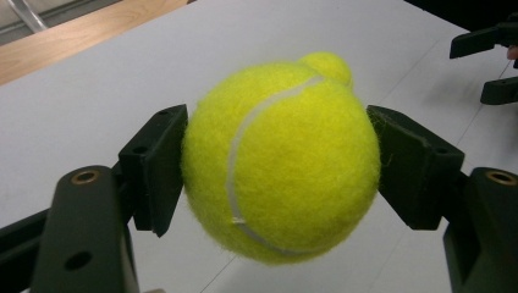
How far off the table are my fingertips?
~13.5 cm
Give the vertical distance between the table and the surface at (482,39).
~6.9 cm
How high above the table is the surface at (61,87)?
~0.0 cm
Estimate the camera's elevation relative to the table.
~22.2 cm
